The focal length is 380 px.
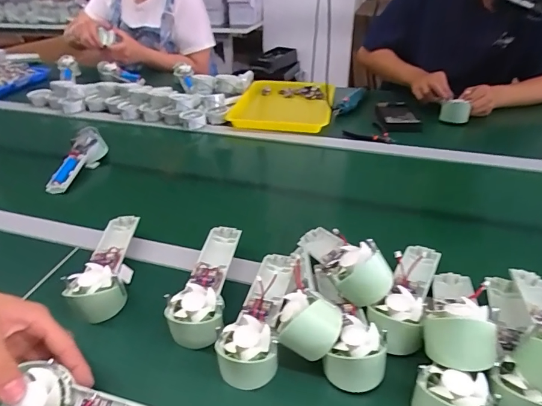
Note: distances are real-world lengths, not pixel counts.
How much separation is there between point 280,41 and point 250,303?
7.803 feet

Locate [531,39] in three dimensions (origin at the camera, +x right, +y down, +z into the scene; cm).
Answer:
(65.7, -41.3, 95.8)

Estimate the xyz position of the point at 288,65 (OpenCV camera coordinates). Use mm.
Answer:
(91, -718, 1985)

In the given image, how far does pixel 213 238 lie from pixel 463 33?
0.86m

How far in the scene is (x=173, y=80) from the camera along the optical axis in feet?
4.14

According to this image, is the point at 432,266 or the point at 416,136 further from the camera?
the point at 416,136

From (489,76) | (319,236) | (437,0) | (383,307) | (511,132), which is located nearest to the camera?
(383,307)

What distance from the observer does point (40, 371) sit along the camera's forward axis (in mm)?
342

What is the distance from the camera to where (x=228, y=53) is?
7.250 feet

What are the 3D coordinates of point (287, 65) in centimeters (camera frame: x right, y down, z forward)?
(8.4, -71.4, 197.3)

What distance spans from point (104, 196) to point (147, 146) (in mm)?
271

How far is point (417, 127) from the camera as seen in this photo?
881 millimetres

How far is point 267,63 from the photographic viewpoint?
1966mm

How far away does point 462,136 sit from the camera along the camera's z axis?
907 mm

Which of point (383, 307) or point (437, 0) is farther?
point (437, 0)

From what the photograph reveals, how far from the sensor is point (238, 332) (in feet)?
1.29

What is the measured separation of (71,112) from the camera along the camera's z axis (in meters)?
1.08

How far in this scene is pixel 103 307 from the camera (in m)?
0.47

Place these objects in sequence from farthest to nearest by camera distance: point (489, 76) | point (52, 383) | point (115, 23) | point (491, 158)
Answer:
point (115, 23)
point (489, 76)
point (491, 158)
point (52, 383)

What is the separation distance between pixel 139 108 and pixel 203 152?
0.675ft

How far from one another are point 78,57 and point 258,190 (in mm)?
1090

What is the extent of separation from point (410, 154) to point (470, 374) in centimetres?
55.1
